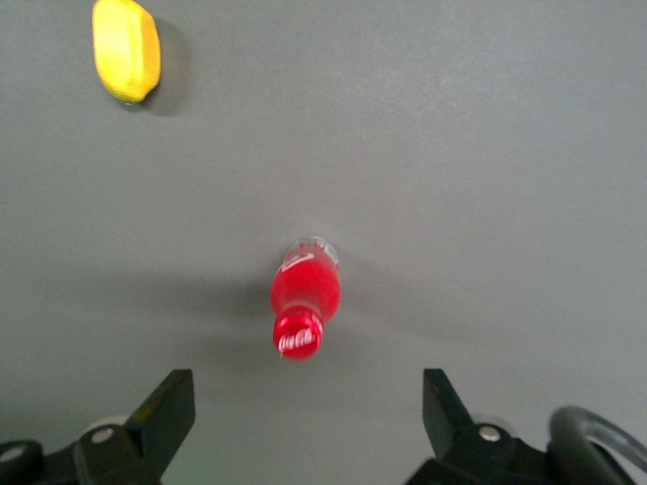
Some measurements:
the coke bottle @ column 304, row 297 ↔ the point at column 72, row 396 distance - 13 inches
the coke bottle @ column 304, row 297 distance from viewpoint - 9 inches
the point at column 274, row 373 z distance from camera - 16 inches
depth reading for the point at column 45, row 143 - 14 inches
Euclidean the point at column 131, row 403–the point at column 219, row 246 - 8 inches
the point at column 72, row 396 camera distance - 16 inches
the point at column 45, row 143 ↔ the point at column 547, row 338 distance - 21 inches
